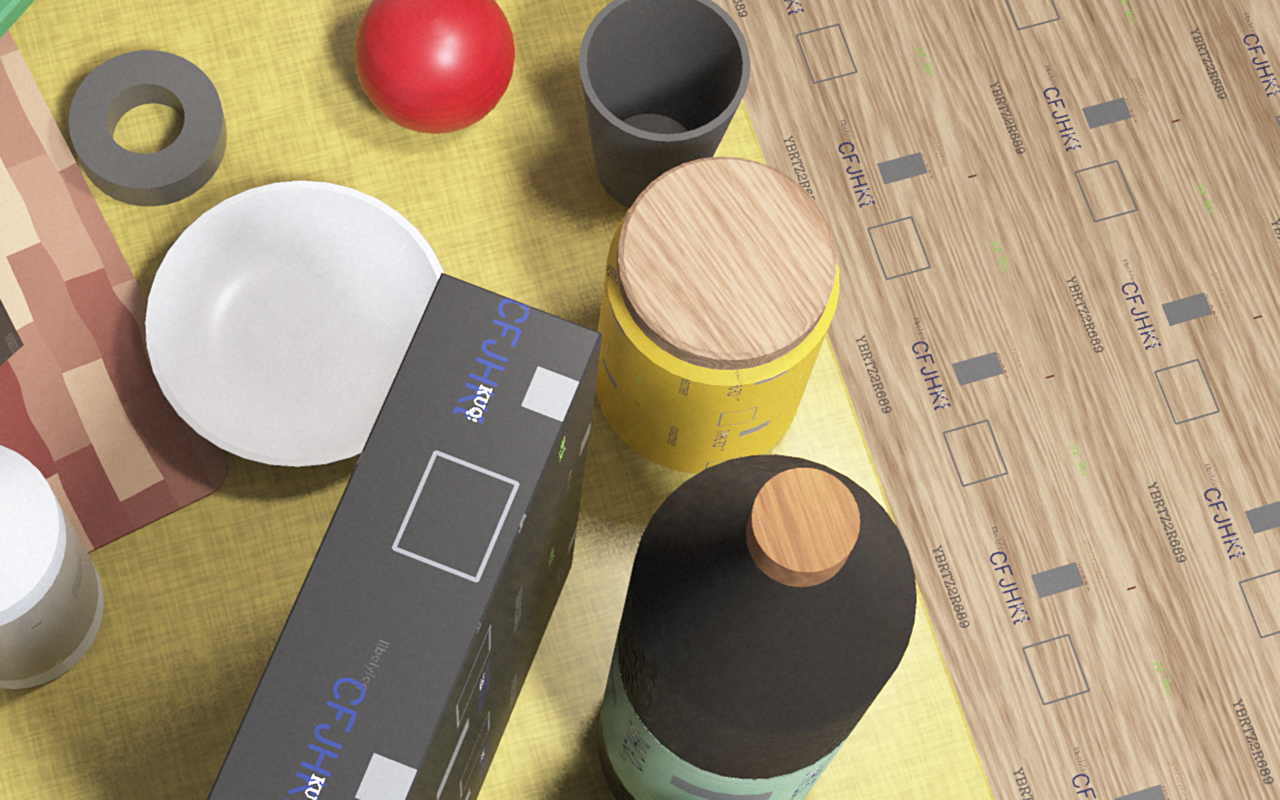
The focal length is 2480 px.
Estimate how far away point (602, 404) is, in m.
1.006
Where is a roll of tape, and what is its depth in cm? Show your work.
Location: (131, 91)
Edges: (124, 54), (173, 202)
Span in the image = √((173 - 124)² + (202 - 54)²) = 156 px
Physical span ≈ 6.6 cm
Depth = focal length · physical span / span in the image = 2480 · 6.6 / 156 = 104.9 cm
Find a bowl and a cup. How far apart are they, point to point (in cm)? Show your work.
Bowl: at (288, 319), depth ≈ 101.6 cm
Cup: at (659, 87), depth ≈ 104.0 cm
Offset across the image ≈ 18.1 cm
Depth offset = 104.0 - 101.6 = 2.4 cm
Total distance = √(offset across the image² + depth offset²) = √(18.1² + 2.4²) = 18.3 cm
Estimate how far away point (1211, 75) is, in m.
2.151
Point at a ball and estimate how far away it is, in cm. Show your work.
Location: (434, 61)
Edges: (356, 67), (513, 67)
Span in the image = 513 - 356 = 157 px
Physical span ≈ 6.4 cm
Depth = focal length · physical span / span in the image = 2480 · 6.4 / 157 = 101.1 cm
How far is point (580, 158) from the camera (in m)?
1.055
